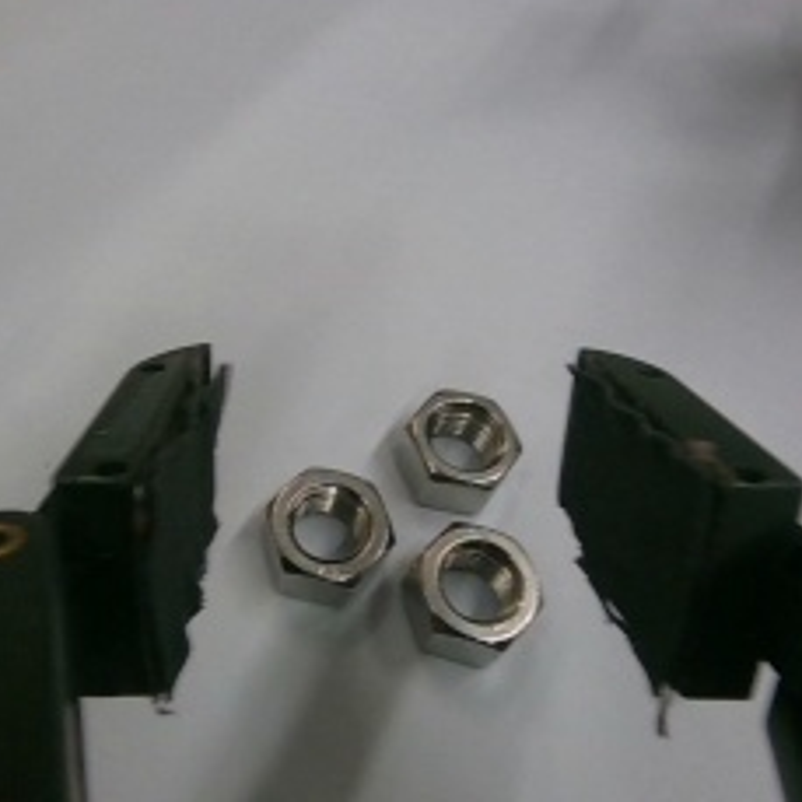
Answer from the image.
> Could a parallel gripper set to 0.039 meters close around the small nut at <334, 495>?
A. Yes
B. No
A. Yes
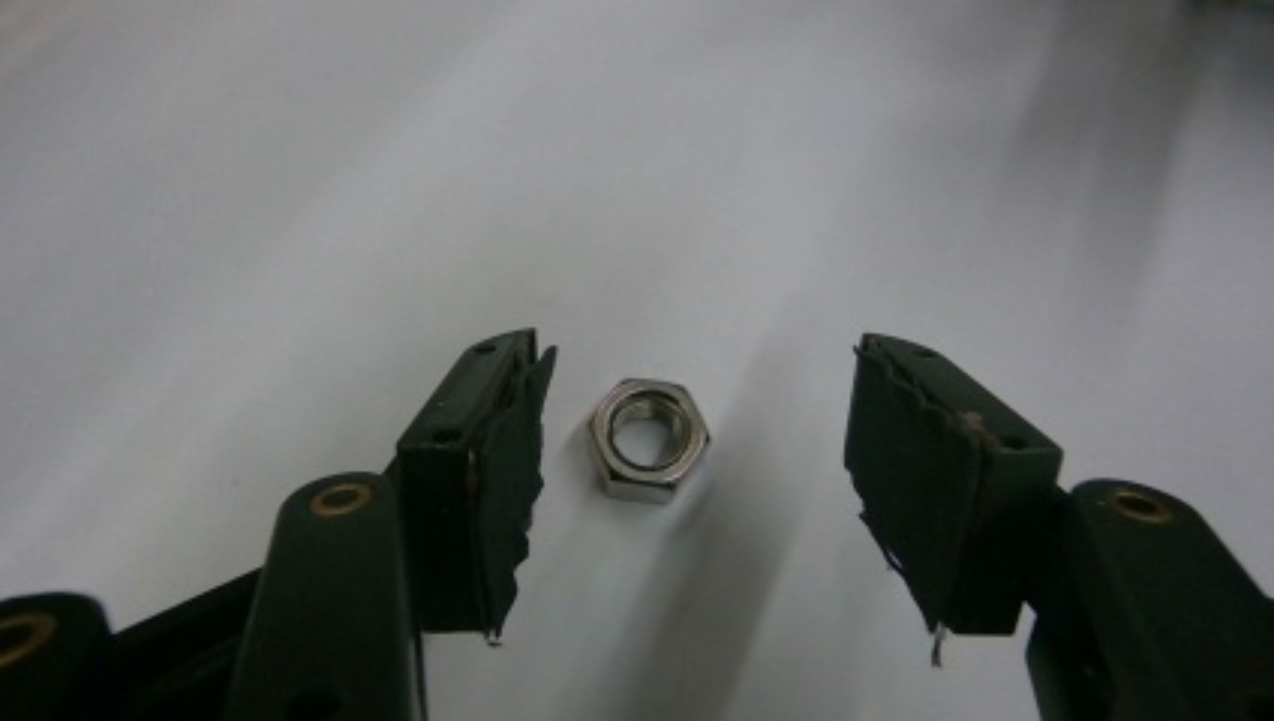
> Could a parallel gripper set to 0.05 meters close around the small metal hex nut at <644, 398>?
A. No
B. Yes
B. Yes
